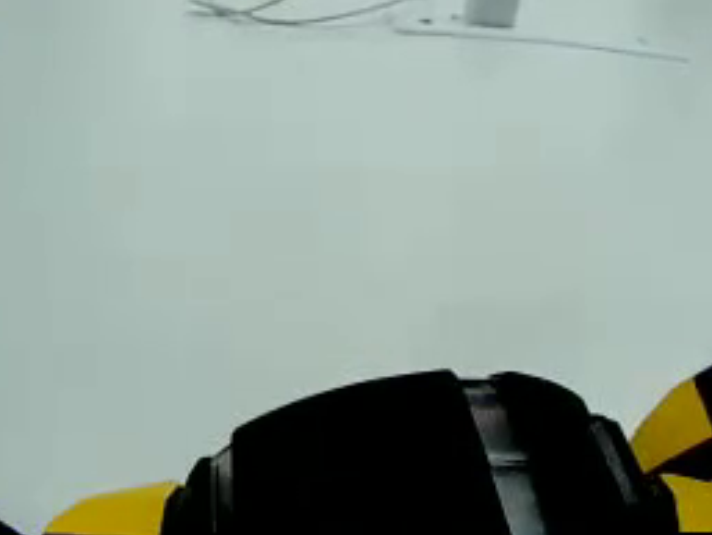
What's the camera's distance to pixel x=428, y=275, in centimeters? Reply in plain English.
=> The range from the camera to pixel x=428, y=275 is 23.8 cm.
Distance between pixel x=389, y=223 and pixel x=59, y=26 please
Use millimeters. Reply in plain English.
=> Taking depth into account, pixel x=389, y=223 and pixel x=59, y=26 are 364 mm apart.
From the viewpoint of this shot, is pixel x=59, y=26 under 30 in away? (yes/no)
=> Yes.
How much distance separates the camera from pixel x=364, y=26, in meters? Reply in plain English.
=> The camera sees pixel x=364, y=26 at a depth of 0.458 m.
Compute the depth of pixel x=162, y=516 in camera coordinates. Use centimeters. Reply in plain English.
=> The range from the camera to pixel x=162, y=516 is 9.3 cm.
